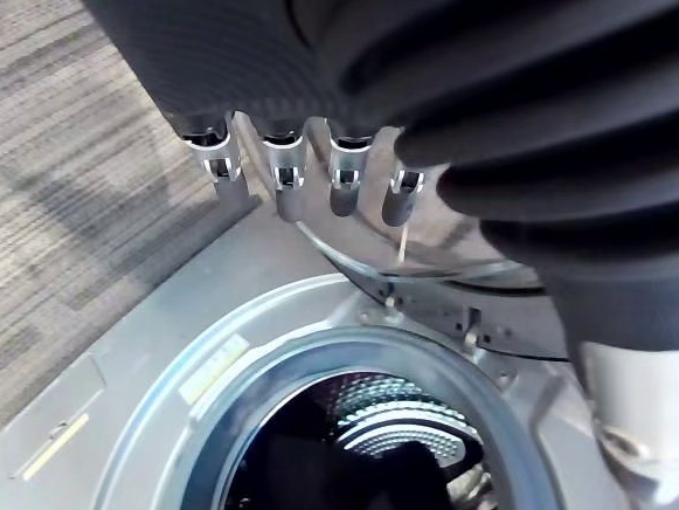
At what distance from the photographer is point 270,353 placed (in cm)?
38.5

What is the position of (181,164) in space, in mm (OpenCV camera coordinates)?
(-253, -145, 588)

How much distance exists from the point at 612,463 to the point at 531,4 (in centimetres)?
11.9

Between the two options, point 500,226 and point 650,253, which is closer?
point 650,253

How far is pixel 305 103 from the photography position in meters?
0.08

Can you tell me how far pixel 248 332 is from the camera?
404 millimetres

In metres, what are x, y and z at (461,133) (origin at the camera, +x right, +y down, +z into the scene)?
(0.022, -0.021, 0.062)

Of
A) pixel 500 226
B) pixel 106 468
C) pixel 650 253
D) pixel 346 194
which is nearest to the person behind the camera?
pixel 650 253

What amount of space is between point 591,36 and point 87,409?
1.672ft

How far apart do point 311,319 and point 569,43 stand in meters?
0.37

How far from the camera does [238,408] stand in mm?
374

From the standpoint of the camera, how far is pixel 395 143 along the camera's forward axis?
0.274ft

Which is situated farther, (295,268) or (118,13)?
(295,268)

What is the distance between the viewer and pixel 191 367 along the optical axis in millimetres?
397

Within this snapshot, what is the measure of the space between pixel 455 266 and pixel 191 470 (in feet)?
1.02

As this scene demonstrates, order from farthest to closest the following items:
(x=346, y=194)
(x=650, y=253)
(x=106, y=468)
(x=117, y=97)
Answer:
(x=117, y=97) > (x=106, y=468) > (x=346, y=194) > (x=650, y=253)

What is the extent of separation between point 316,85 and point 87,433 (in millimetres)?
456

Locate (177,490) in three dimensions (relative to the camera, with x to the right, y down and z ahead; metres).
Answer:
(-0.149, 0.217, 0.333)

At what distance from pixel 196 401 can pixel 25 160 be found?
0.38 meters

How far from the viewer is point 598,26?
1.64 inches

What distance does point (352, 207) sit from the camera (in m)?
0.24

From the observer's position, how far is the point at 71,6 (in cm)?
44.5

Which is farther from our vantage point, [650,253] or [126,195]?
[126,195]
